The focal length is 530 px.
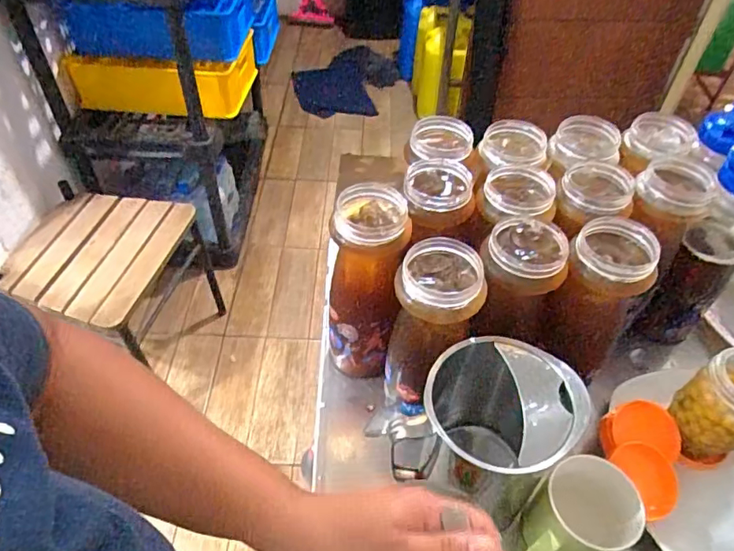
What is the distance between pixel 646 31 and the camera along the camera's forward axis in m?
2.254

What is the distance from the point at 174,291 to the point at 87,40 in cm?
76.2

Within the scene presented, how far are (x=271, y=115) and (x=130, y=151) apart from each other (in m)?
1.240

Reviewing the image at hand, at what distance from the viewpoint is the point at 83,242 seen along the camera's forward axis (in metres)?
1.319

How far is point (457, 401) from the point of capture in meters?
0.572

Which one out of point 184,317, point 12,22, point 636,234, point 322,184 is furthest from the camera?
point 322,184

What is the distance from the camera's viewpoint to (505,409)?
0.563 metres

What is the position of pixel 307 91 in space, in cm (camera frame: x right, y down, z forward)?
(-30.5, -94.4, 270.5)

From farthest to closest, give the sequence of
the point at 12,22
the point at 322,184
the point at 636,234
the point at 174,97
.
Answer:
the point at 322,184, the point at 174,97, the point at 12,22, the point at 636,234

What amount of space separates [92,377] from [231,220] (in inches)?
62.10

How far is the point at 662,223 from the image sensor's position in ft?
1.850

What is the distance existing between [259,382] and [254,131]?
3.763 ft

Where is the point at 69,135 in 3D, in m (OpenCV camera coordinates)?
(-0.859, -0.404, 1.522)

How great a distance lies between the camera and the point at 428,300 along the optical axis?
0.444 meters

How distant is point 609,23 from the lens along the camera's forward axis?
2213mm

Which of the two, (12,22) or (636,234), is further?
(12,22)

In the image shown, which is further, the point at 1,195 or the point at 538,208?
the point at 1,195

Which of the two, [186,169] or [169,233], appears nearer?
[169,233]

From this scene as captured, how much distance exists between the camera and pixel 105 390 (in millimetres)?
332

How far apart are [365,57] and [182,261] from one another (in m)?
1.550

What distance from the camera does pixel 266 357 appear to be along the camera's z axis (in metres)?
1.666

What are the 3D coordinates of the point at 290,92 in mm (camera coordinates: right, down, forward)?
(-388, -925, 2661)

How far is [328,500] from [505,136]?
46.5cm
